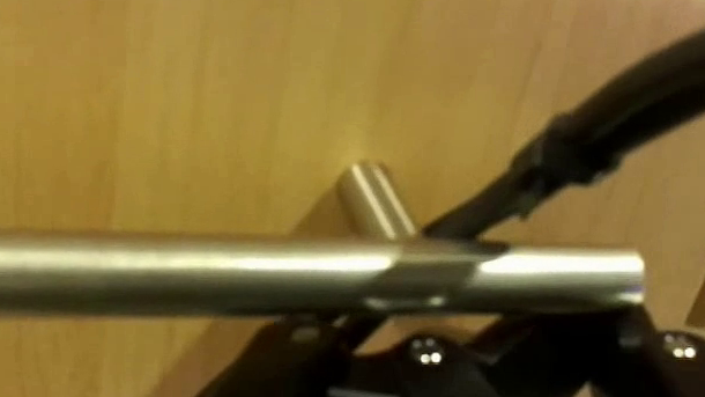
Query: The spot at pixel 379,144 to the spot at pixel 502,97, how far?
[a] 0.9 inches
[b] 0.4 inches
Result: a
Query: Distance of the spot at pixel 403,137 from the lens?
[a] 5.7 inches
[b] 10.0 inches
Result: a
Query: Could you work out the distance between the spot at pixel 403,137 and the spot at pixel 427,46 in inches?
Result: 0.6 inches
Query: Looking at this photo, what's the depth of the spot at pixel 316,157?
[a] 5.7 inches
[b] 26.5 inches
[c] 2.6 inches
[d] 12.3 inches
Result: a
Query: I'd like the distance from the camera to the spot at pixel 427,46.
[a] 3.1 inches
[b] 5.4 inches
Result: b
Query: I want to know how far the spot at pixel 502,97 is from the camera.
[a] 1.4 inches
[b] 2.9 inches
[c] 5.8 inches
Result: c
Query: Distance of the spot at pixel 499,273 from camera < 10 inches?
[a] Yes
[b] No
Result: a
